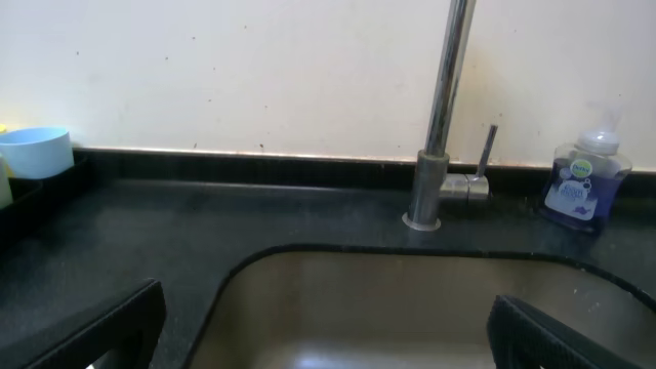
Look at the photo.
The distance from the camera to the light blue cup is 421 millimetres.
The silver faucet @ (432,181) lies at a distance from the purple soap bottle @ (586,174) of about 198 millimetres.
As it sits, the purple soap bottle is 115 millimetres tall.
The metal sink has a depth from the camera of 415 millimetres.
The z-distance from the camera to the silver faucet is 390 millimetres.
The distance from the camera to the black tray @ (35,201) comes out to 397 millimetres.
